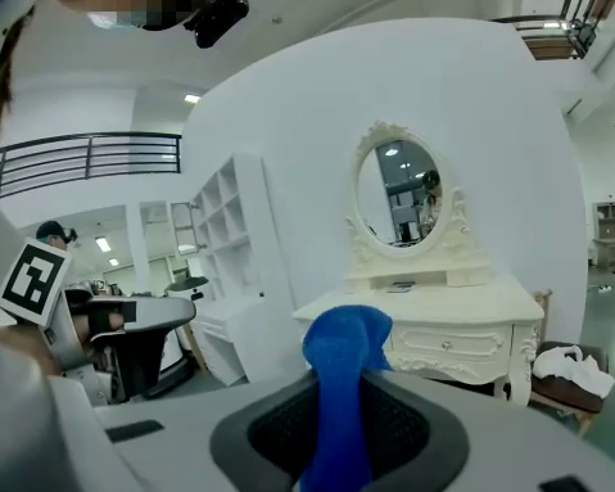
Estimate how far from the lens the spot at pixel <180, 257> is. (in meters)
Answer:
Approximately 1.81 metres.
For this image, determine the depth of the spot at pixel <280, 347>. (in meters)
Answer:
Approximately 1.37 metres.
Is it the spot at pixel <330, 356> or the spot at pixel <254, 365> that's closer to the camera?
Answer:
The spot at pixel <330, 356>.
How far away does the spot at pixel <306, 149> sit from the point where this was shot (meters)?
Answer:
Approximately 1.23 metres.
Does the gap between the lens and the spot at pixel <204, 290> exceed 5 metres?
Answer:
No.
Let me check the distance from the spot at pixel <330, 356> to the spot at pixel <254, 365>. (in meters)
Answer:
Approximately 1.40 metres.
